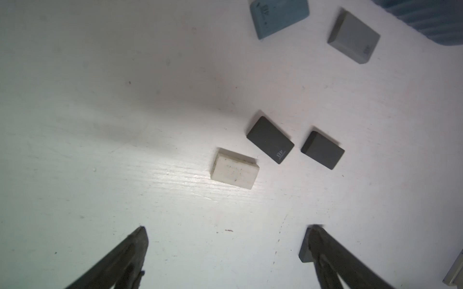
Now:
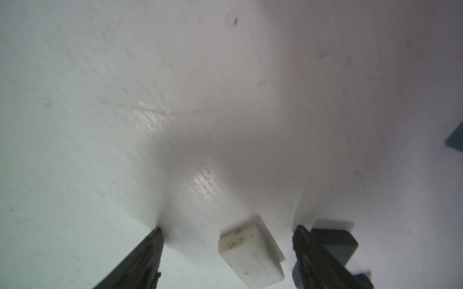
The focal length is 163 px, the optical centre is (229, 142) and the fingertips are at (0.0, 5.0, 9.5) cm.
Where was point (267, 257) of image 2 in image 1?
[235, 162]
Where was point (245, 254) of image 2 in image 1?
[222, 169]
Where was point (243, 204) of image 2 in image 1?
[203, 148]
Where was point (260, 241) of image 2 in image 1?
[223, 157]
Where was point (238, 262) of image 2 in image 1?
[224, 176]
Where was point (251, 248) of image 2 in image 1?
[222, 163]
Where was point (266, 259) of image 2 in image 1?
[236, 163]
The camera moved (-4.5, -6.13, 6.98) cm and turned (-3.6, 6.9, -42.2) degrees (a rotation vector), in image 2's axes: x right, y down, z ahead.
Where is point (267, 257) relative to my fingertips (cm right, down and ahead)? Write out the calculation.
Same point in image 1: (235, 162)
Lens distortion: small
Corrected for the turn = (235, 162) rotated by (3.6, -6.9, 42.2) degrees = (206, 145)
Parallax in y = 145 - 257 = -112 px
Pixels from centre = 145 - 142 = 3 px
Depth = (focal length * move down - pixels from centre * move ahead) / parallax = (163 * (-6.13) - 3 * 6.98) / (-112) = (-999.19 - 20.94) / (-112) = -1020.13 / (-112) = 9.1 cm
Right of the camera ~ 2.2 cm
Down from the camera ~ 6.0 cm
Offset = (right, down, depth) - fingertips = (2.2, 6.0, 9.1) - (0.0, 5.0, 9.5) = (2.2, 1.0, -0.4) cm
Between the fingers? maybe
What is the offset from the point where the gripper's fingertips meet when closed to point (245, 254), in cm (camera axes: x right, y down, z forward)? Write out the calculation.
Same point in image 1: (222, 169)
Lens distortion: small
Corrected for the turn = (222, 169) rotated by (3.6, -6.9, 42.2) degrees = (191, 141)
Parallax in y = 141 - 254 = -113 px
Pixels from centre = 141 - 142 = -1 px
Depth = (focal length * move down - pixels from centre * move ahead) / parallax = (163 * (-6.13) - (-1) * 6.98) / (-113) = (-999.19 - (-6.98)) / (-113) = -992.21 / (-113) = 8.8 cm
Right of the camera ~ 0.9 cm
Down from the camera ~ 5.7 cm
Offset = (right, down, depth) - fingertips = (0.9, 5.7, 8.8) - (0.0, 5.0, 9.5) = (0.9, 0.7, -0.7) cm
Between the fingers? yes
